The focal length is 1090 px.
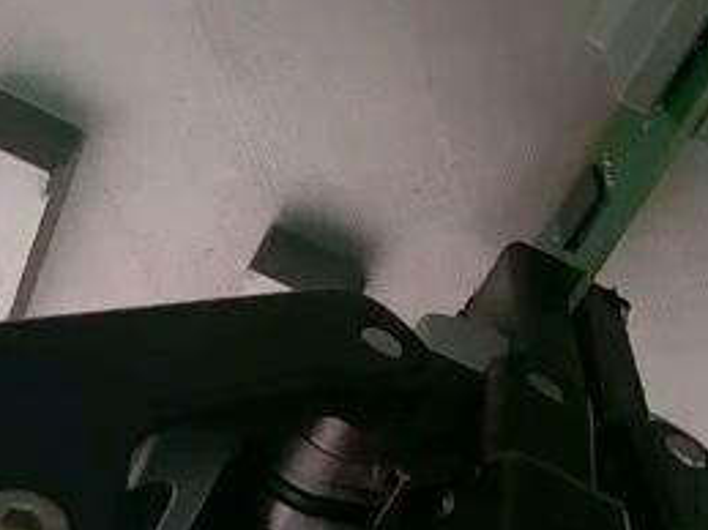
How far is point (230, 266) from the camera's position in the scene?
0.173 meters

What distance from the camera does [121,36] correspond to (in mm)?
160

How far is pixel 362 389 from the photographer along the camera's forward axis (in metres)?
0.110

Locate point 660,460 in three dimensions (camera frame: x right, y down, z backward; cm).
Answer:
(3.5, 2.2, -11.9)

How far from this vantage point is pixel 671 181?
0.517 ft

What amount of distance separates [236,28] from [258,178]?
0.022 m

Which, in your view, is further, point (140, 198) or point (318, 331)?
point (140, 198)

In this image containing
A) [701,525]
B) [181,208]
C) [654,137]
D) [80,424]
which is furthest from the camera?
[181,208]

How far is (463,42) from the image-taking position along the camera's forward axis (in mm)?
154

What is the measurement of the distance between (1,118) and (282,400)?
0.262 feet

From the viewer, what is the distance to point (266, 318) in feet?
0.368

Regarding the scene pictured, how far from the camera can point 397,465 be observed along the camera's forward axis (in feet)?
0.373

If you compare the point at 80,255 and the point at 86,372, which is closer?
the point at 86,372

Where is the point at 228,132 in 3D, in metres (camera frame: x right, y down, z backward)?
(-0.018, -0.019, -0.164)

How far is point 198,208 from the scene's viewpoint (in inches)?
6.67

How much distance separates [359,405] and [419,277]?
2.40 inches

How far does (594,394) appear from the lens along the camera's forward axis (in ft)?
0.440

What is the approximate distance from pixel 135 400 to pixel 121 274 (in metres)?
0.086

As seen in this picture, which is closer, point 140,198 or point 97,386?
point 97,386

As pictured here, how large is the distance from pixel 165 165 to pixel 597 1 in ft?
0.220

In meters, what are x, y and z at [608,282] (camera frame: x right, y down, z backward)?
(0.039, 0.003, -0.166)

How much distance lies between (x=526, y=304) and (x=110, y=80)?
69mm

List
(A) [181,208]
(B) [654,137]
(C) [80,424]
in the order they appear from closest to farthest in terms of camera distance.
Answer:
(C) [80,424], (B) [654,137], (A) [181,208]
